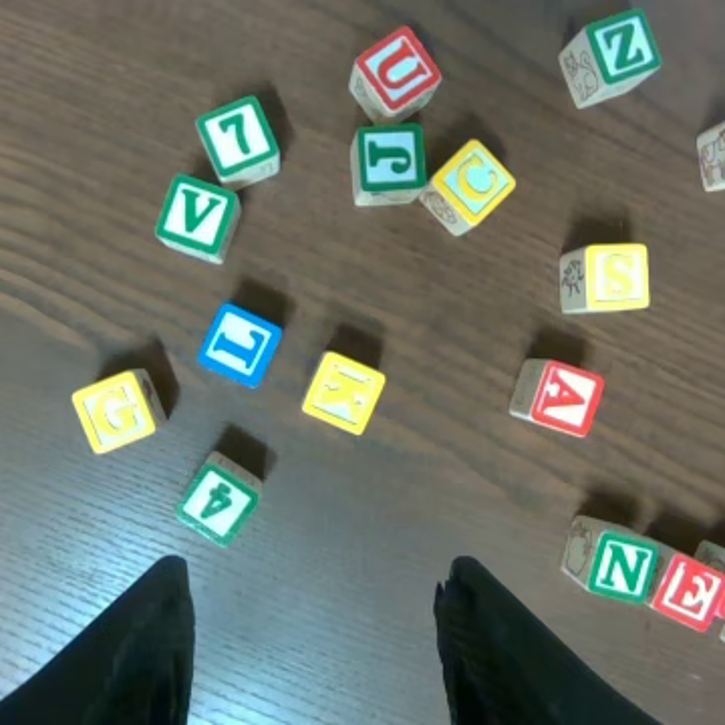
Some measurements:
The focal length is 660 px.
Query: If the yellow cube near x=349, y=383 is your reference, is the red-faced cube near x=393, y=73 up or down in this image?
Result: Up.
Query: quick one: does the red-faced cube near x=393, y=73 have to move left or right to line up with the gripper?
Result: Left.
Query: Please indicate whether the gripper jaws are to the right or left of the yellow cube near x=349, y=383 in the image.
Result: Left.
